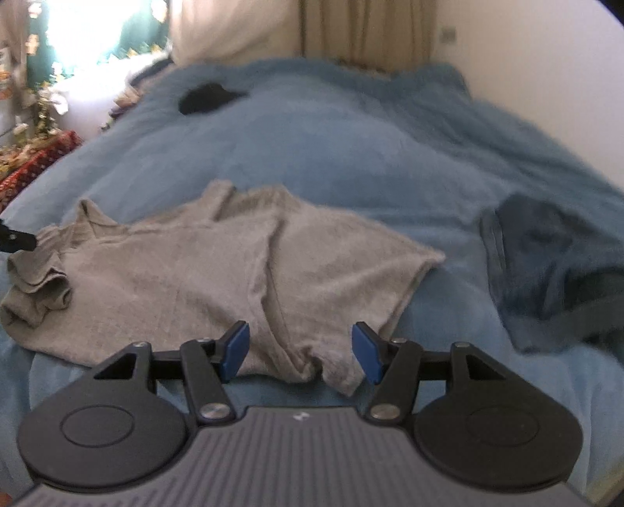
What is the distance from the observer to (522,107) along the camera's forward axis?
823 millimetres

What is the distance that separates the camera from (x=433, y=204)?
0.317 meters

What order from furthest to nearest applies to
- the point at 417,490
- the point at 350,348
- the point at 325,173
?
the point at 325,173 → the point at 350,348 → the point at 417,490

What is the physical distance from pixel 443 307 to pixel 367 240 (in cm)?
8.4

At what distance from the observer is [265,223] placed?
0.274 metres

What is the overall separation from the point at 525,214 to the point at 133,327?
42.8cm

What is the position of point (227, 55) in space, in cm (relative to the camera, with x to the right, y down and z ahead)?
(-47.8, -127.5, 141.7)

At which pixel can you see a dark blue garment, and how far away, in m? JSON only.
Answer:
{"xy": [554, 269], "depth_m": 0.201}

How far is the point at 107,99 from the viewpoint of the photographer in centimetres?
170.4

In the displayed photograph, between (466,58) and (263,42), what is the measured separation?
1.191 m

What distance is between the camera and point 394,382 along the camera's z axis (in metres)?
0.068

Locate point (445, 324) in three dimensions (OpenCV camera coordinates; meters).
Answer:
(0.097, 0.044, 0.181)

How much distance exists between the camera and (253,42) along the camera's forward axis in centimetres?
137.8

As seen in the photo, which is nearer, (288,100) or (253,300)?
(253,300)

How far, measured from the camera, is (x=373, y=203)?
307 millimetres

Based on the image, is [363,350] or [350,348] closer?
[363,350]

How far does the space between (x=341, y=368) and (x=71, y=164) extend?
79.8cm

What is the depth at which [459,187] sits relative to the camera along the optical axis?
368 millimetres
